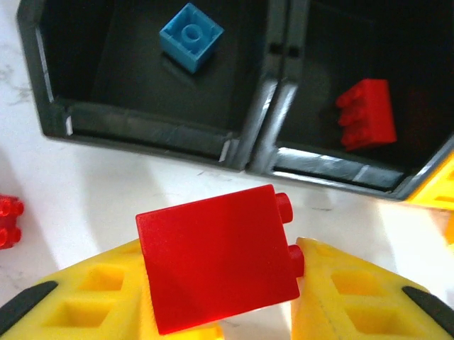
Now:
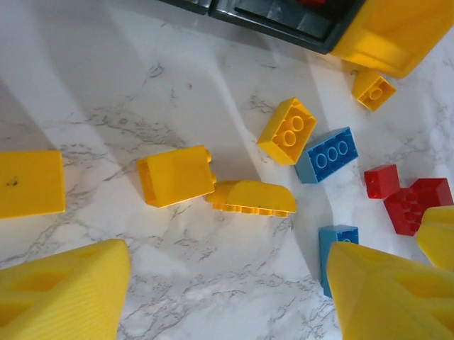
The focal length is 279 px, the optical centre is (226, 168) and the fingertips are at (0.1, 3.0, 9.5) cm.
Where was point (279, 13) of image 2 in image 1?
[330, 167]
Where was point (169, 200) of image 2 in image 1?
out of view
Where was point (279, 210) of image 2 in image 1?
out of view
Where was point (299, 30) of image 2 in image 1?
[356, 182]
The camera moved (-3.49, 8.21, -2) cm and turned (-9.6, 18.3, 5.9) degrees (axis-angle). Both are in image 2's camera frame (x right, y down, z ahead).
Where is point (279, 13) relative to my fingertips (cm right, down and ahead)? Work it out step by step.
In image 1: (330, 167)
Lens distortion: small
With the camera's turn undone = (330, 167) rotated by (9.6, -18.3, -5.9) degrees = (234, 115)
Parallax in y = 115 - 13 = 102 px
Pixels from centre = 115 - 168 = -53 px
Depth = (focal length * move down - pixels from centre * move ahead) / parallax = (279 * 8.21 - (-53) * (-2)) / 102 = (2290.59 - 106) / 102 = 2184.59 / 102 = 21.4 cm
Right of the camera ≈ 4.2 cm
Down from the camera ≈ -12.1 cm
Offset = (right, down, depth) - fingertips = (4.2, -12.1, 21.4) - (0.1, 3.0, 9.5) = (4.1, -15.1, 11.9) cm
Between the fingers? no
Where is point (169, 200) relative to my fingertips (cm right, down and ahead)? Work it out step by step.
In image 1: out of view, so can't triangulate
Depth by eye ≈ 16.7 cm
Right of the camera = (x - centre x) * depth / focal length = (169 - 226) * 16.7 / 279 = -3.4 cm
Down from the camera = (y - centre y) * depth / focal length = (200 - 168) * 16.7 / 279 = 1.9 cm
Offset = (right, down, depth) - fingertips = (-3.4, 1.9, 16.7) - (0.1, 3.0, 9.5) = (-3.5, -1.1, 7.2) cm
Between the fingers? no
